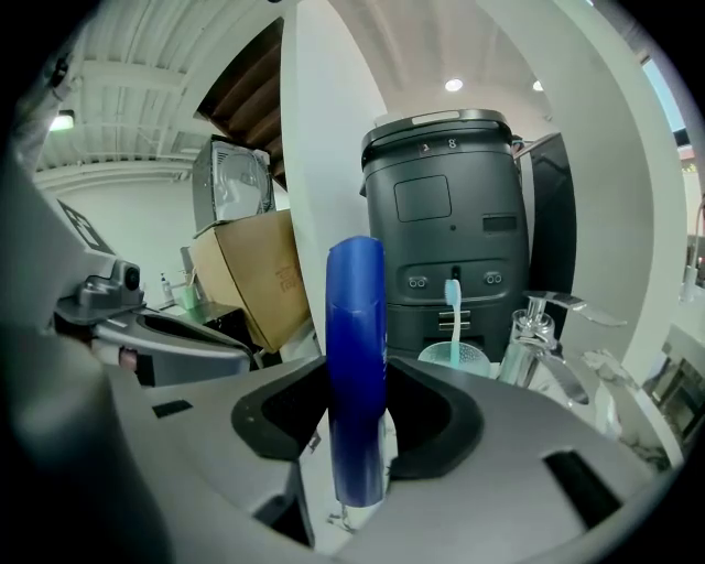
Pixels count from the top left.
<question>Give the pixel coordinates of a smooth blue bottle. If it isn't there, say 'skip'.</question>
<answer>(355, 365)</answer>
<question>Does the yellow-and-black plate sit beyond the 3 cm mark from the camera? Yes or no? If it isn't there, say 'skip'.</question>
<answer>skip</answer>
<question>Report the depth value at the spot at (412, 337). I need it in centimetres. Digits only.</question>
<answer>54.8</answer>
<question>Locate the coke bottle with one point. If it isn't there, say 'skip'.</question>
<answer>skip</answer>
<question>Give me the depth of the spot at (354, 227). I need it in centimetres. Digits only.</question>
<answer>79.3</answer>
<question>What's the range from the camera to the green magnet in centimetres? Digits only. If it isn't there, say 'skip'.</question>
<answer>skip</answer>
